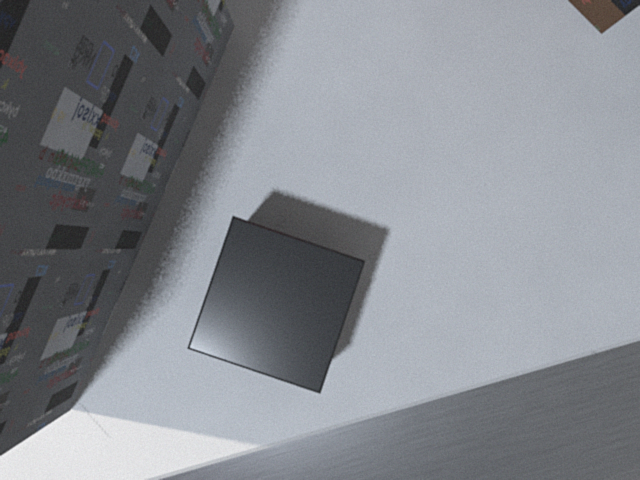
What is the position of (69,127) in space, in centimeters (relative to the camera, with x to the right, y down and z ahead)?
(-5.7, -2.5, 16.0)

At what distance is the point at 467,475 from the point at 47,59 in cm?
87.5

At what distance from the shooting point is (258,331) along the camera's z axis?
0.225m

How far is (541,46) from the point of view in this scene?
0.271 meters

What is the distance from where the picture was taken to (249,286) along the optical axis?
22.5 centimetres

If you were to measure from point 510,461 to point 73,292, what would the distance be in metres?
0.810

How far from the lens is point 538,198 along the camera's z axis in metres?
0.270

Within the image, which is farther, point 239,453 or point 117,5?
point 239,453

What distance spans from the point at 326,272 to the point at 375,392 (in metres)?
0.068

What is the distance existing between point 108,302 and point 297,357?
0.078 m

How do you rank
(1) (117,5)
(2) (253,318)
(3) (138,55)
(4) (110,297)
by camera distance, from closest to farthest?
(1) (117,5)
(3) (138,55)
(2) (253,318)
(4) (110,297)

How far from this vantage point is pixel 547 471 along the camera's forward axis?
907mm

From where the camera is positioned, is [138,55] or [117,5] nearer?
[117,5]

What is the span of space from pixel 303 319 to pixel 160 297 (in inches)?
2.82

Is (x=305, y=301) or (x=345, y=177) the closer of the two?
(x=305, y=301)

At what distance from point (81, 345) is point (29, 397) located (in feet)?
0.113

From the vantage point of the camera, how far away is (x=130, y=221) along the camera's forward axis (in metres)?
0.241

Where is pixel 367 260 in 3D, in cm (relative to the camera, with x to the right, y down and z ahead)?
(1.8, 0.8, 27.0)

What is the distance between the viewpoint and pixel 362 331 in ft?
0.885

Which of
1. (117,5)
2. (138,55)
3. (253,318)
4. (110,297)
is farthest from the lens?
(110,297)

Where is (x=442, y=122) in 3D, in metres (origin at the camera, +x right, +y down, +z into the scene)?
(0.047, -0.045, 0.271)

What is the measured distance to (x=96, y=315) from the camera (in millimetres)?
248

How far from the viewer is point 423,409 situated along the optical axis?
35.74 inches
